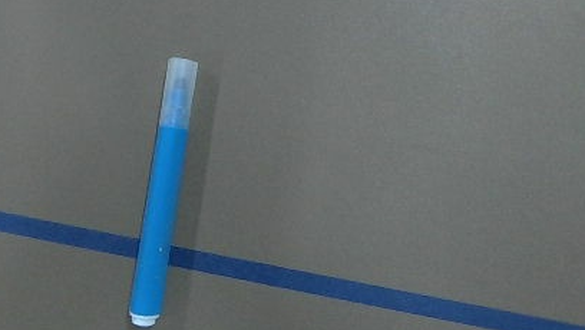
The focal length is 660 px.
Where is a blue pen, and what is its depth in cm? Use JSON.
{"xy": [167, 168], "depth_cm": 33.2}
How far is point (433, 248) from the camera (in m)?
0.330
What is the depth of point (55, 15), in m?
0.358
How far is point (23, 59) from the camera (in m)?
0.356
